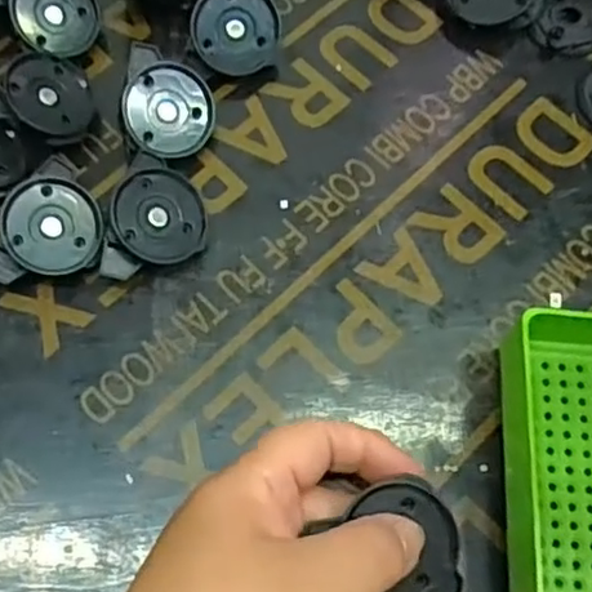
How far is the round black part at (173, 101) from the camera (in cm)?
34.8
